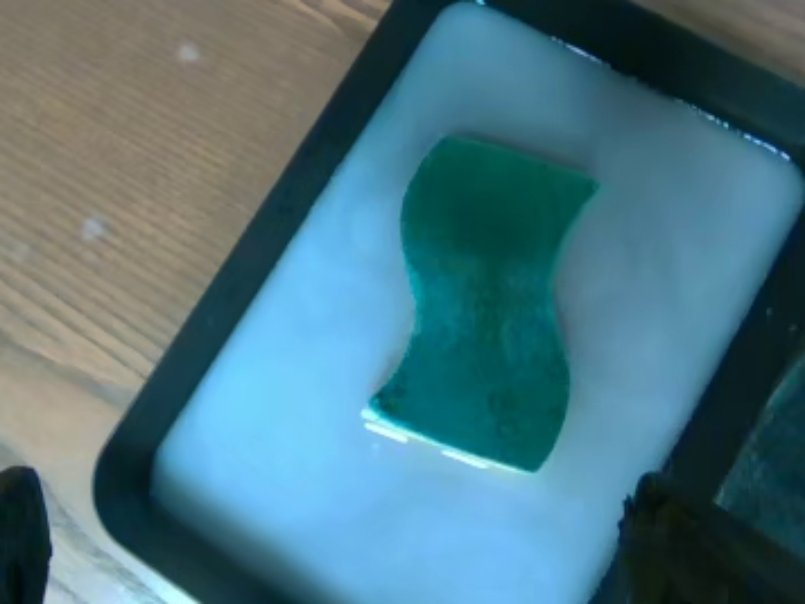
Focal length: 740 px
Would you say the green sponge seen at [473, 394] is less than 10 inches from the gripper's fingertips? Return a boolean. true
